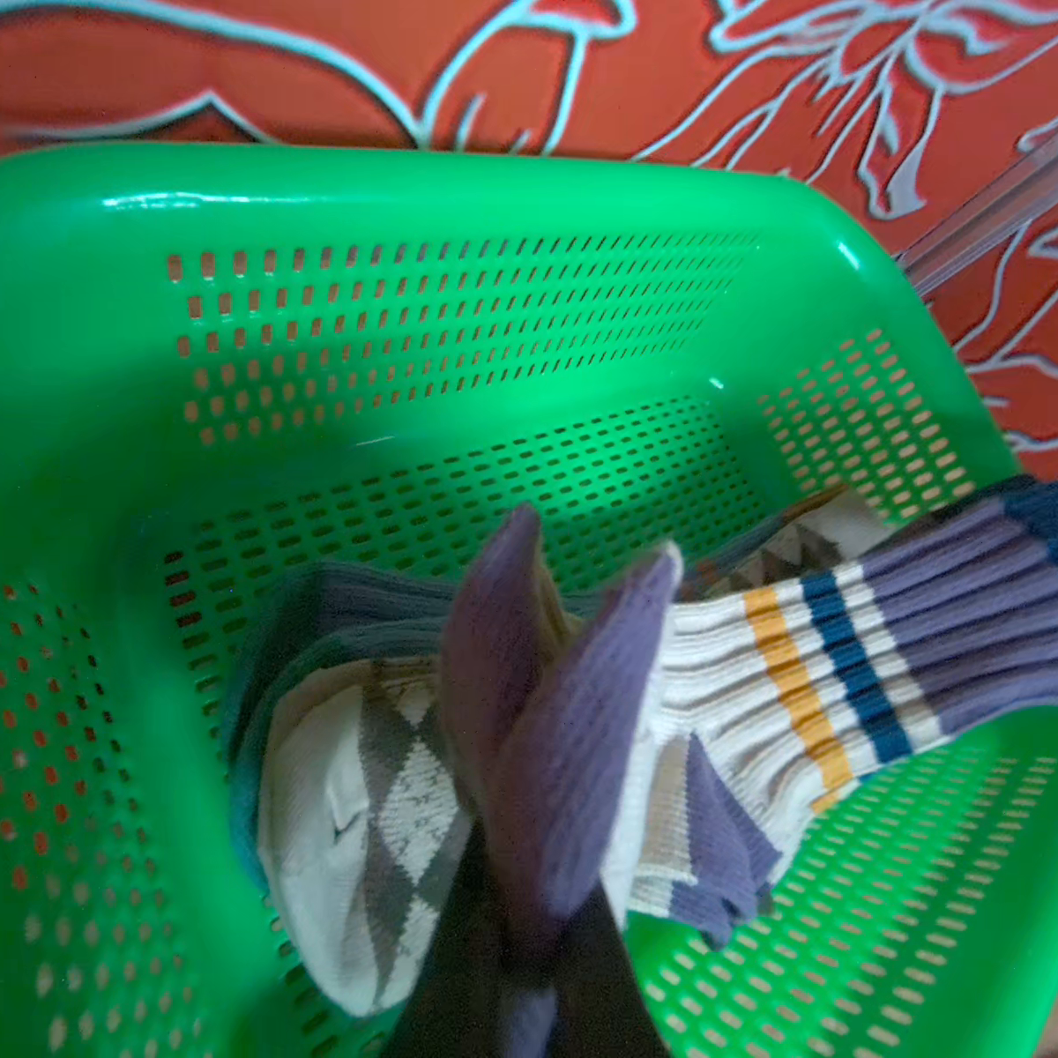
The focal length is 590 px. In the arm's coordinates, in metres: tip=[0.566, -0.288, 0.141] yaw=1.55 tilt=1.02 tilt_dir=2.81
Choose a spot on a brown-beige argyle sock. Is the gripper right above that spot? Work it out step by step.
Brown-beige argyle sock: at (388, 825)
Spot straight below the gripper: (394, 844)
Error right in the image ≈ -0.002 m
Error up in the image ≈ 0.004 m
Image right, in the arm's axes = (cos(yaw), sin(yaw)) = (cos(1.55), sin(1.55)) = (0.021, 1.000)
Image up, in the arm's axes = (-sin(yaw), cos(yaw)) = (-1.000, 0.021)
Move = error right × image right + error up × image up = -0.002 × (0.021, 1.000) + 0.004 × (-1.000, 0.021) = (-0.004, -0.002) m
Target = tip + move = (0.566, -0.288) + (-0.004, -0.002) = (0.562, -0.290) m
Length of the move = √((-0.004)² + (-0.002)²) = 0.004 m
Lined up (within 0.02 m)? 0.004 < 0.02, so yes
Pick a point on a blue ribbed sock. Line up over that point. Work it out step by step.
Blue ribbed sock: at (332, 614)
Spot straight below the gripper: (394, 844)
Error right in the image ≈ -0.021 m
Error up in the image ≈ 0.061 m
Image right, in the arm's axes = (cos(yaw), sin(yaw)) = (cos(1.55), sin(1.55)) = (0.021, 1.000)
Image up, in the arm's axes = (-sin(yaw), cos(yaw)) = (-1.000, 0.021)
Move = error right × image right + error up × image up = -0.021 × (0.021, 1.000) + 0.061 × (-1.000, 0.021) = (-0.061, -0.020) m
Target = tip + move = (0.566, -0.288) + (-0.061, -0.020) = (0.505, -0.308) m
Length of the move = √((-0.061)² + (-0.020)²) = 0.064 m
Already lined up (within 0.02 m)? 0.064 ≥ 0.02, so no
